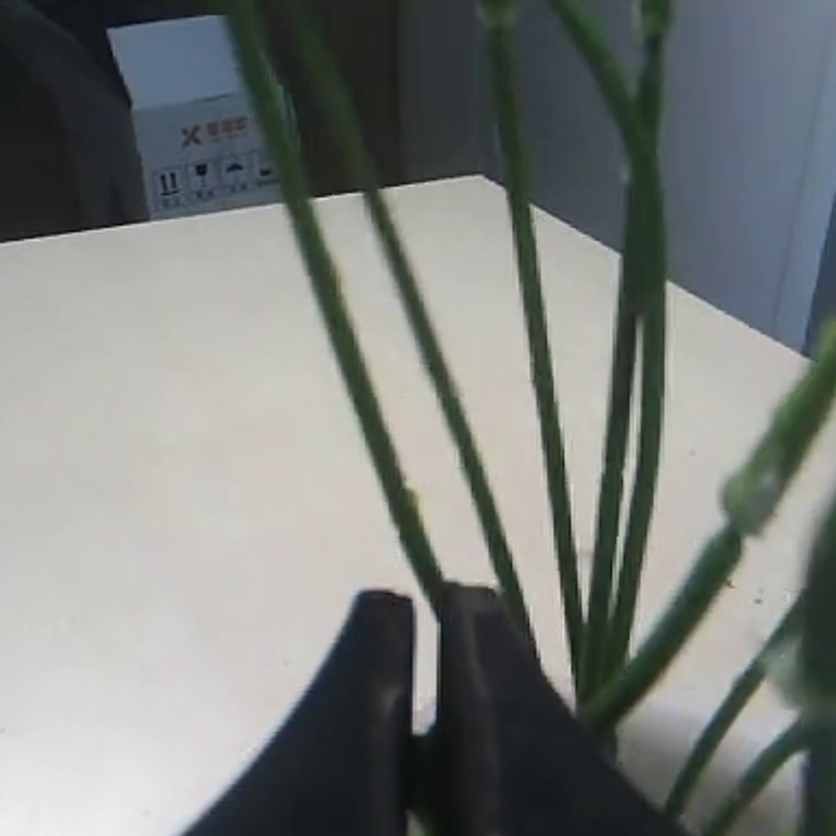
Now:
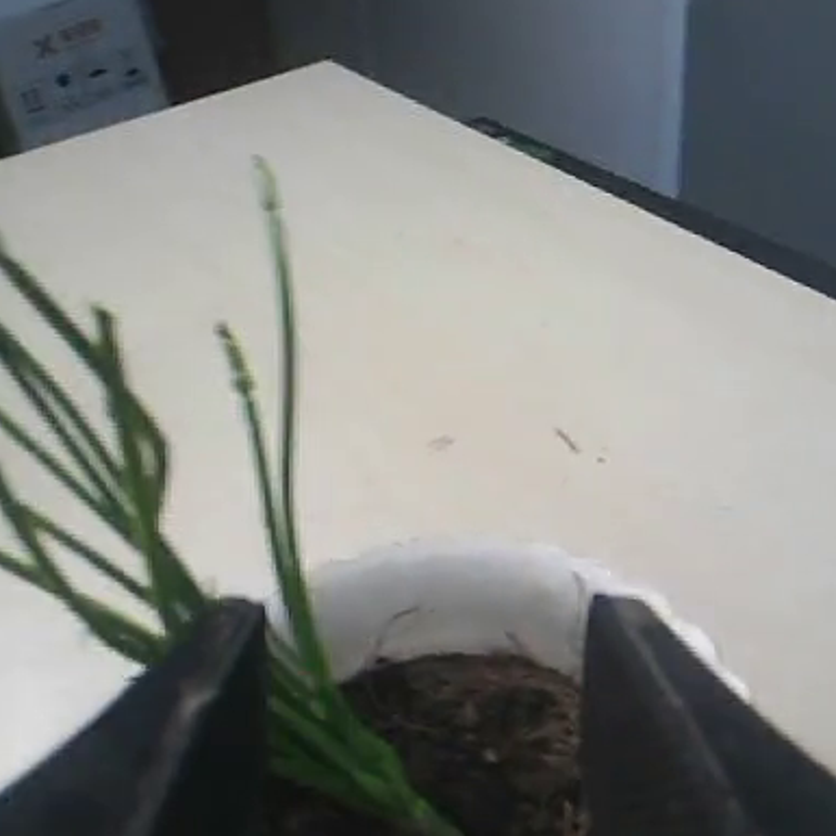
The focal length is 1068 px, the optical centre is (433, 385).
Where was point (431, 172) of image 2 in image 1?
[577, 287]
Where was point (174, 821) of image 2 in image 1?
on the gripper
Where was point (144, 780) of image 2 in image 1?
on the gripper
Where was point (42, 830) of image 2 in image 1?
on the gripper
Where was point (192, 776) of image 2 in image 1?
on the gripper
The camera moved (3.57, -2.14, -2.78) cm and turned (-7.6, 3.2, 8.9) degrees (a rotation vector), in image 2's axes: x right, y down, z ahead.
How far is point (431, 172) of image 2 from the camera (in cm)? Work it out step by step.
Same point in image 1: (577, 287)
Lens distortion: small
With the camera's turn undone = (577, 287) rotated by (7.6, -3.2, -8.9) degrees = (491, 126)
Parallax in x = 491 − 431 = 60 px
Pixels from centre = 491 − 433 = 58 px
Depth = (focal length × move right − pixels from centre × move ahead) ÷ parallax = (1068 × 3.57 − 58 × (-2.78)) ÷ 60 = (3812.76 − (-161.24)) ÷ 60 = 3974 ÷ 60 = 66.2 cm
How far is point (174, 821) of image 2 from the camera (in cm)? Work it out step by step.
Same point in image 1: it moves with the camera, so can't triangulate
Depth by eye ≈ 8.0 cm
